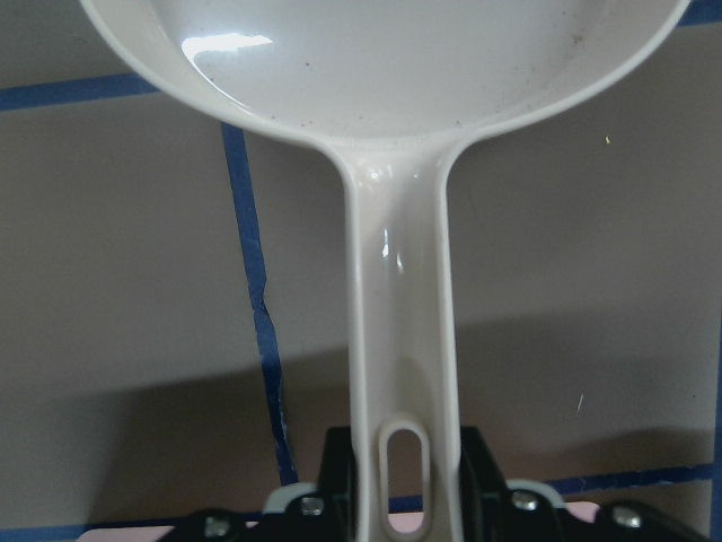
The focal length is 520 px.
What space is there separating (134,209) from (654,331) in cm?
26.1

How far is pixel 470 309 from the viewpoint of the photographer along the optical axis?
259 mm

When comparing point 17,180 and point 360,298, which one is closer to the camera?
point 360,298

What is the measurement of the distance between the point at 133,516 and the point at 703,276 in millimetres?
325

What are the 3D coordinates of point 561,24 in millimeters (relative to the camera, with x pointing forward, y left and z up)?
(199, -75, 94)

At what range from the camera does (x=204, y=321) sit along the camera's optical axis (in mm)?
265

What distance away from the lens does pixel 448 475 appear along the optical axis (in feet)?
0.42

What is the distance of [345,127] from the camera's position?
20.5cm

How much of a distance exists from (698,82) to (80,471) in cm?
36.6

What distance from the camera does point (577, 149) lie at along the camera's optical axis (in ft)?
0.79

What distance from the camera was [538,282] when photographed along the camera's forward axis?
0.835ft

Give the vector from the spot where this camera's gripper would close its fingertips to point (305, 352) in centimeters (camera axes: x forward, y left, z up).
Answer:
(10.7, 4.1, 1.6)

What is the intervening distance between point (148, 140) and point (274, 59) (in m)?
0.08

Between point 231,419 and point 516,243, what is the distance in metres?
0.17

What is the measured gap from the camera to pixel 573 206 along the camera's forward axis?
246 millimetres

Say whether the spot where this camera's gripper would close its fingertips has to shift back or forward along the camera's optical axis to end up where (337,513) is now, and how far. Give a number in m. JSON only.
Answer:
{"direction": "back", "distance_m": 0.050}

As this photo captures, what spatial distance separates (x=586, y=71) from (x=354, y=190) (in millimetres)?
99

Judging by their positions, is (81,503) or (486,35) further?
(81,503)

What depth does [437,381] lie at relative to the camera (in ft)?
0.48

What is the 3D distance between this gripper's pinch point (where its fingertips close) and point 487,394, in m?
0.12

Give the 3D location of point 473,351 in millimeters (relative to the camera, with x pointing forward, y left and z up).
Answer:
(264, -55, -40)

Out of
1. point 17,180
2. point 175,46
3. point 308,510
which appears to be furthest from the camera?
point 17,180

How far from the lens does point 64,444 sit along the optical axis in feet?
0.94

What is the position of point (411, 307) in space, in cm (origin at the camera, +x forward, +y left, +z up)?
(15.5, -1.4, -1.1)

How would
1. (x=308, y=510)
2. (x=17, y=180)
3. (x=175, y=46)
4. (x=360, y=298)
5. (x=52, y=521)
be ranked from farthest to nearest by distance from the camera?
(x=52, y=521)
(x=17, y=180)
(x=175, y=46)
(x=360, y=298)
(x=308, y=510)

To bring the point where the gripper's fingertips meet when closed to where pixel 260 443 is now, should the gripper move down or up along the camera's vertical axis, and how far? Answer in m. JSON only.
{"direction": "down", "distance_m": 0.034}

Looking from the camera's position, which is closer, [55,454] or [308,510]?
[308,510]
